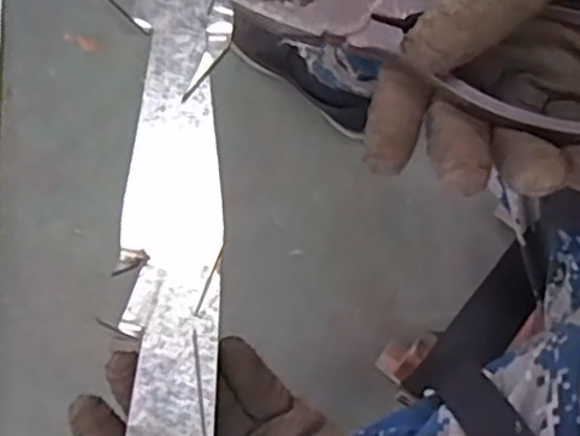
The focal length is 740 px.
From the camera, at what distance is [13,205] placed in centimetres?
90.3

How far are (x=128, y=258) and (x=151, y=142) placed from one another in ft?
0.17

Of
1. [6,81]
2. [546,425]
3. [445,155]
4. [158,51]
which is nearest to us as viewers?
[445,155]

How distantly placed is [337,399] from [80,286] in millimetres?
327

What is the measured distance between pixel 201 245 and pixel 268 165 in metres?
0.56

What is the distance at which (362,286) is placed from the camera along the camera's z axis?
882 millimetres

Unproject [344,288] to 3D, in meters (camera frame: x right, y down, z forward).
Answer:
(0.065, 0.083, 0.881)

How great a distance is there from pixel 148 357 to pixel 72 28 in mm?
695

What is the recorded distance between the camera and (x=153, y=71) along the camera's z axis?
1.046 feet

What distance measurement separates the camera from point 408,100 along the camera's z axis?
0.30m

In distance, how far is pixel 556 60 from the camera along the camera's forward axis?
1.014ft

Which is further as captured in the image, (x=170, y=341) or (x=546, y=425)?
(x=546, y=425)

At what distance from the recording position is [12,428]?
0.87 meters

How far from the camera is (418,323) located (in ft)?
2.86

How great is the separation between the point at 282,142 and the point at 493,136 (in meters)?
0.60

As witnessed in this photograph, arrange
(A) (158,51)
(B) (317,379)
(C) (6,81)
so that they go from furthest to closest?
1. (C) (6,81)
2. (B) (317,379)
3. (A) (158,51)

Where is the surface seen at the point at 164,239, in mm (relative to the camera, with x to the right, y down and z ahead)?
(-56, 9, 336)

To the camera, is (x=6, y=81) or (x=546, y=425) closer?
(x=546, y=425)

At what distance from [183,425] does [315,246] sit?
1.798ft

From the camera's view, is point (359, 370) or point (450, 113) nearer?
point (450, 113)

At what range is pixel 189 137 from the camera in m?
0.33

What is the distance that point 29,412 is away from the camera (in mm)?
864

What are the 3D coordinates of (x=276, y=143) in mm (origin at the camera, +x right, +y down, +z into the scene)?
(-16, -89, 888)
